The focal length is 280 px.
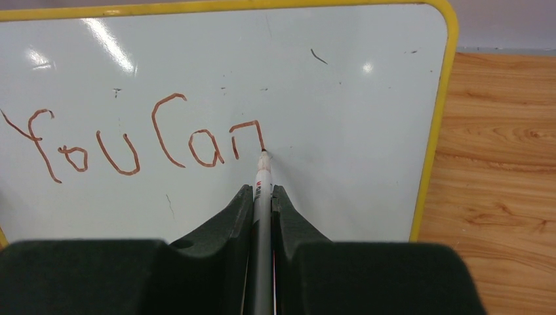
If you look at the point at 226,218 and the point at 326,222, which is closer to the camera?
the point at 226,218

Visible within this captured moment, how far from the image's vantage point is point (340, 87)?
0.576ft

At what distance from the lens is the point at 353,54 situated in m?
0.167

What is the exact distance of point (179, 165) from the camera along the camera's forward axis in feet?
0.669

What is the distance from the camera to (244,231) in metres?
0.097

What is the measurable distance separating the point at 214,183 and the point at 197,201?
0.021 m

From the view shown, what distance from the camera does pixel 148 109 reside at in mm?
190

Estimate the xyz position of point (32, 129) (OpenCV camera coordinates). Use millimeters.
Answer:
(-174, -19, 200)

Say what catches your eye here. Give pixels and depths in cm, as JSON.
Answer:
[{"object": "white marker", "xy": [263, 172], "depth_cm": 16.3}]

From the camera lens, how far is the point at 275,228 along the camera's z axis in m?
0.098

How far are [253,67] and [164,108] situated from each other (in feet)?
0.219

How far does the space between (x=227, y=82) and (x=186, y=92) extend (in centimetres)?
2.8

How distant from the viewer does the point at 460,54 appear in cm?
44.4

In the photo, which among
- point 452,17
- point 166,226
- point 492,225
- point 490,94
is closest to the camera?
point 452,17

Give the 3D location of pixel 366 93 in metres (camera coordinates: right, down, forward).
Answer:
(0.056, -0.039, 0.176)

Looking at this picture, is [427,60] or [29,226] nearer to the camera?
[427,60]

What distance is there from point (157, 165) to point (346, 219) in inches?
5.73

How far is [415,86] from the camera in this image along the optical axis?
0.563 feet
